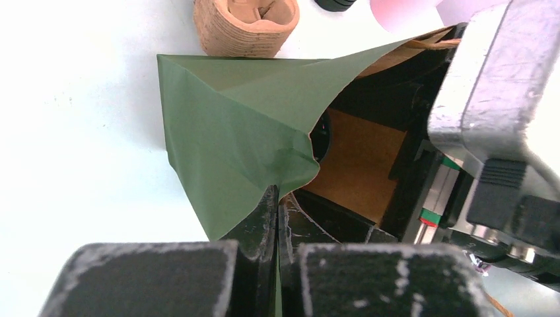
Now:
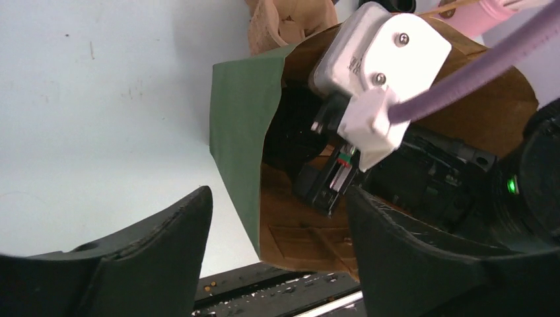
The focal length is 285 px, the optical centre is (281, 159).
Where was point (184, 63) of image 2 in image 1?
[122, 59]
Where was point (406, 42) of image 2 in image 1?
out of view
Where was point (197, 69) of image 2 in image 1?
[139, 64]
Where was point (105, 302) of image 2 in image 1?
on the gripper
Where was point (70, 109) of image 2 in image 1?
out of view
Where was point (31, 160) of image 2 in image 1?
out of view
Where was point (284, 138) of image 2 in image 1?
hidden
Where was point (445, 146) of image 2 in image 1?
moved
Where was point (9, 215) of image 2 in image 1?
out of view
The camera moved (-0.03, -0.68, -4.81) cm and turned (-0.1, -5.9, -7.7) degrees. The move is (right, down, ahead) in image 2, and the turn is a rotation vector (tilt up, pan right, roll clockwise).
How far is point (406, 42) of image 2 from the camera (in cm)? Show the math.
In image 1: out of view, so can't triangulate
Depth by eye ≈ 11.4 cm
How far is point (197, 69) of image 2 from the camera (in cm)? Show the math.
In image 1: (139, 64)
Lens distortion: small
Without the rotation = (139, 64) rotated by (0.1, 5.9, 7.7) degrees = (187, 52)
Shift in y = 52 - 69 = -17 px
Pixels from centre = 52 - 159 = -107 px
Depth = (focal length × move down - pixels from centre × move ahead) / shift = (285 × (-0.68) - (-107) × (-4.81)) / (-17) = (-193.8 - 514.67) / (-17) = -708.47 / (-17) = 41.7 cm
